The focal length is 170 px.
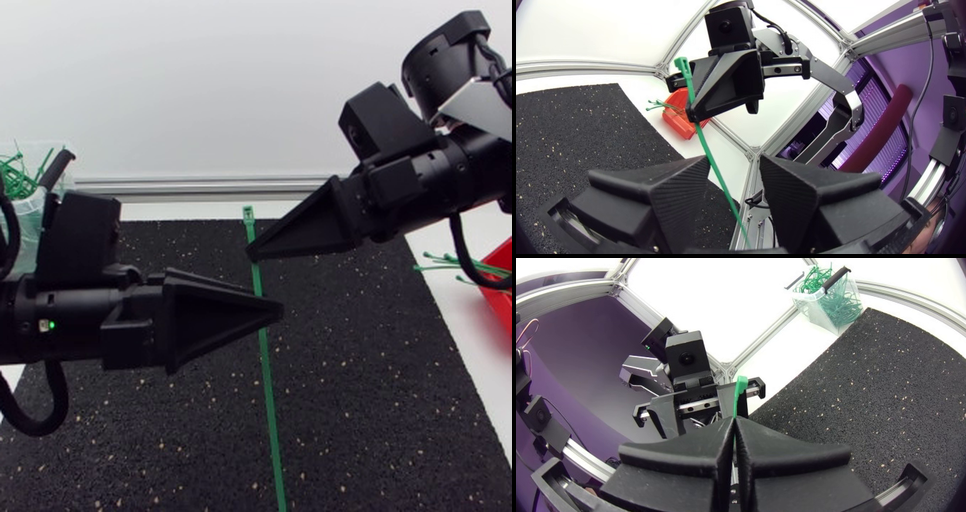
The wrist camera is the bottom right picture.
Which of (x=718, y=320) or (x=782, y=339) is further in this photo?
(x=718, y=320)

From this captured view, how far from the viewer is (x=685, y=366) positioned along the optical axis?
0.180 m

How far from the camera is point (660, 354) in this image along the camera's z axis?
0.215 m

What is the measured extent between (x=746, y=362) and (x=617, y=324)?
89.08 inches

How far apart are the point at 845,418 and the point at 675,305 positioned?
2.512ft

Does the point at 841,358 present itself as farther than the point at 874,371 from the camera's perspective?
Yes

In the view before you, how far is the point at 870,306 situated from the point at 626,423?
1.744 metres

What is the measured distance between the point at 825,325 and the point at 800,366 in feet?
0.546

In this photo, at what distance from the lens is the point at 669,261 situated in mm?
534

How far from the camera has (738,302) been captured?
691mm

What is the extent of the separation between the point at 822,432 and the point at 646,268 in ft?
2.945

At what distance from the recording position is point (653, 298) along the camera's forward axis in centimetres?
61.4

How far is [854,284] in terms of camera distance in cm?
32.9

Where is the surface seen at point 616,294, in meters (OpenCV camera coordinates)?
(-0.576, -0.408, 0.517)

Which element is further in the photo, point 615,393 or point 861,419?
point 615,393

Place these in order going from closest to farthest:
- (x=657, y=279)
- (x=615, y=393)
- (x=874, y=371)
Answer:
(x=874, y=371) < (x=657, y=279) < (x=615, y=393)

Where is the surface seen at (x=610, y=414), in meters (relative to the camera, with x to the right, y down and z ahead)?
(-1.103, 0.270, 1.074)

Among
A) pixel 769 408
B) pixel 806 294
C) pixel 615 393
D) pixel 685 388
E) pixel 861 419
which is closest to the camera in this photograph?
pixel 685 388

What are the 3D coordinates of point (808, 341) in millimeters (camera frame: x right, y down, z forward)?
(240, -152, 542)

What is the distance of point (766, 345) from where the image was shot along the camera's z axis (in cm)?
75.8

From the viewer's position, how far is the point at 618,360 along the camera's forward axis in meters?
1.510

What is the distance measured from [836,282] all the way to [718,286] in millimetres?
503

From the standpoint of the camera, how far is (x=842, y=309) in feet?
1.245
